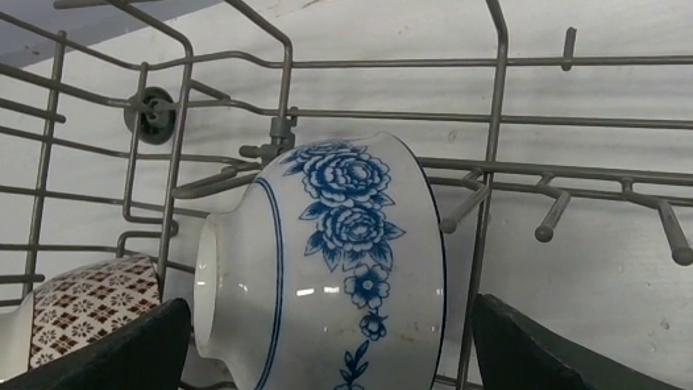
Q: Which direction and how far sideways to align the fingertips with the blue-and-white floral ceramic bowl located at (x=320, y=281)?
A: Best guess: 0.3 centimetres to the left.
